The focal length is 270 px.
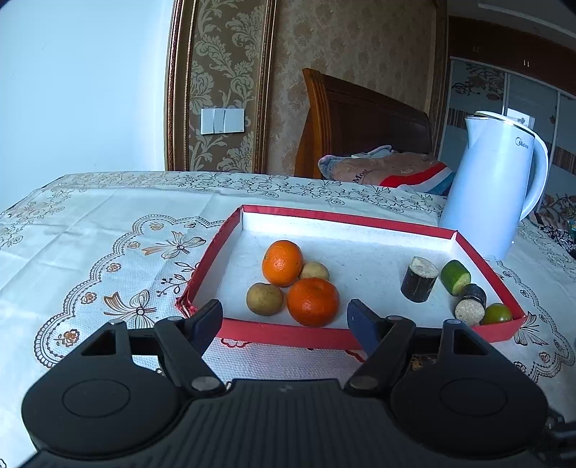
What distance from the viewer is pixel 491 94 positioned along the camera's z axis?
2288 mm

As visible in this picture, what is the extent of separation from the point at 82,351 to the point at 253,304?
0.156 meters

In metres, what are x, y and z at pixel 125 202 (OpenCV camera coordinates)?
(-0.280, -0.065, 0.411)

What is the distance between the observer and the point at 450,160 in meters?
3.037

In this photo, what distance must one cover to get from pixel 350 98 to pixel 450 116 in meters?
2.622

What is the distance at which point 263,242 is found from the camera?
33.2cm

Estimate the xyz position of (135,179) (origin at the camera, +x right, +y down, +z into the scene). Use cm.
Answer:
(-33.5, -13.5, 52.9)

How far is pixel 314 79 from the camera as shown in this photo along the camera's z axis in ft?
3.476

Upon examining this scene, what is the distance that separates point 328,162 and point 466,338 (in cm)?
113.2

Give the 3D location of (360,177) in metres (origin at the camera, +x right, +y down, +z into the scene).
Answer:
(0.300, -0.247, 1.024)

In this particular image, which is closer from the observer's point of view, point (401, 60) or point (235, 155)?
point (235, 155)

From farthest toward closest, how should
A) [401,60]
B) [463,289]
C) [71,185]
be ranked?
1. [401,60]
2. [71,185]
3. [463,289]

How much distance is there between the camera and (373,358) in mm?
71

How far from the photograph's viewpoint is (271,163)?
116.9 cm

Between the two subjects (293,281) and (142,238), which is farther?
(142,238)

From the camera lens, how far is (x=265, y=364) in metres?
0.183

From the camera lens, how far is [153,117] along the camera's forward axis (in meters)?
0.715

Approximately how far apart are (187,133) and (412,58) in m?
2.067

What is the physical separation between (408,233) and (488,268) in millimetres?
124

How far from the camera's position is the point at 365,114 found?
1.361 meters

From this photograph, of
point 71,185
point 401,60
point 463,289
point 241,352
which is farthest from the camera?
point 401,60

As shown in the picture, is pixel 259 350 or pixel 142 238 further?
pixel 142 238

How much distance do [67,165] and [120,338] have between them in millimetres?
890
